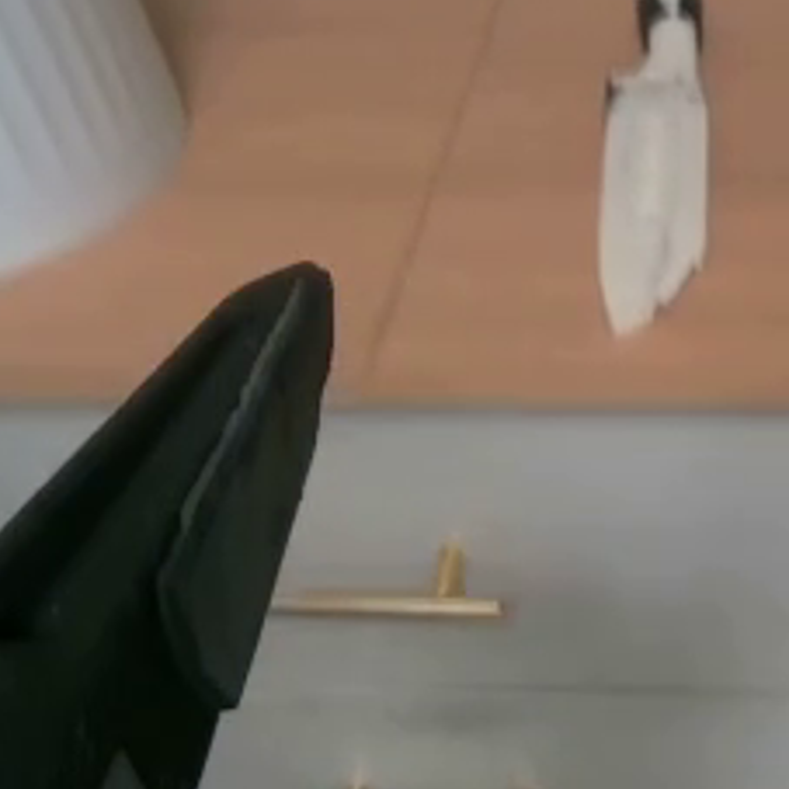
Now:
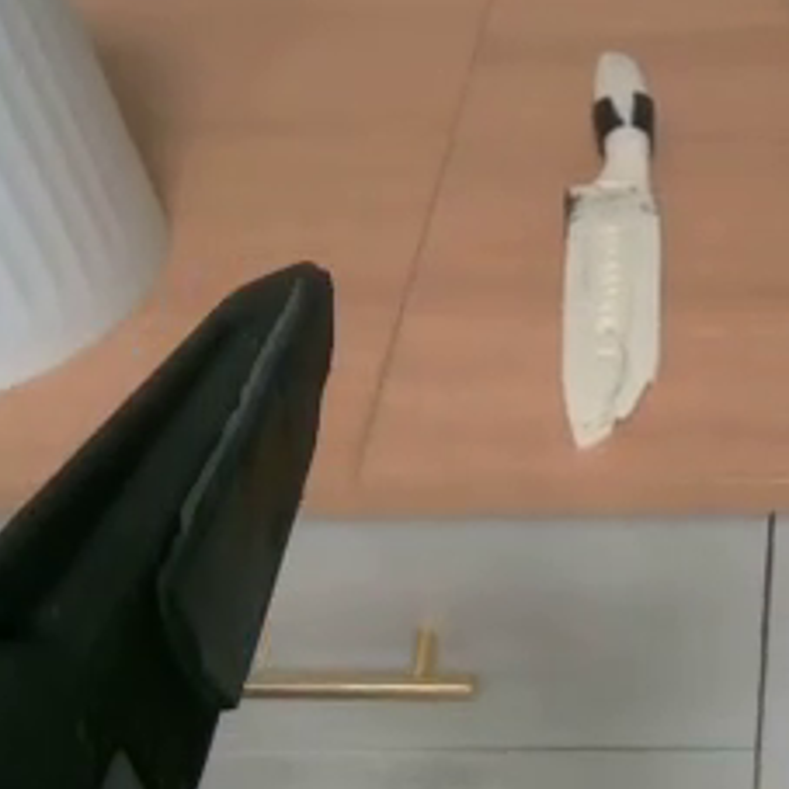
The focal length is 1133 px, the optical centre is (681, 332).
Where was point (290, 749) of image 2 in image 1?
[308, 678]
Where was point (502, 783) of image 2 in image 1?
[535, 727]
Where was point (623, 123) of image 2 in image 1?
[669, 14]
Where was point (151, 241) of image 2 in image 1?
[168, 128]
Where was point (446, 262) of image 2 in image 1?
[477, 150]
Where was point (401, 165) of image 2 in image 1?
[433, 58]
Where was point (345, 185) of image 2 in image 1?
[374, 78]
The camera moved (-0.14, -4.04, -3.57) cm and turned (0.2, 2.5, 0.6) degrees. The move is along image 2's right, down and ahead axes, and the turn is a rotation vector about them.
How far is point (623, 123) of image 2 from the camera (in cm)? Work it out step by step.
In image 1: (669, 14)
Lens distortion: small
Corrected for the turn = (669, 14) rotated by (-0.2, -2.5, -0.6) degrees = (616, 18)
Disparity in y = 18 - 123 = -105 px
Pixels from centre = 18 - 332 = -314 px
Depth = (focal length × move down - pixels from centre × move ahead) / disparity = (1133 × (-4.04) - (-314) × (-3.57)) / (-105) = (-4577.32 - 1120.98) / (-105) = -5698.3 / (-105) = 54.3 cm
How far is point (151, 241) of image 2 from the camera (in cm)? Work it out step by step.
In image 1: (168, 128)
Lens distortion: small
Corrected for the turn = (168, 128) rotated by (-0.2, -2.5, -0.6) degrees = (105, 134)
Disparity in y = 134 - 241 = -107 px
Pixels from centre = 134 - 332 = -198 px
Depth = (focal length × move down - pixels from centre × move ahead) / disparity = (1133 × (-4.04) - (-198) × (-3.57)) / (-107) = (-4577.32 - 706.86) / (-107) = -5284.18 / (-107) = 49.4 cm
